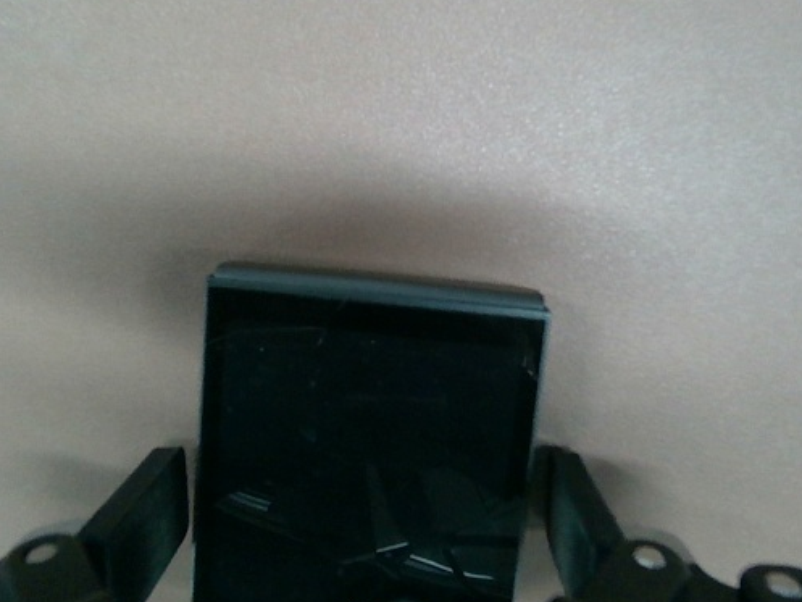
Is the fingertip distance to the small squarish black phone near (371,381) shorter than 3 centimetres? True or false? false
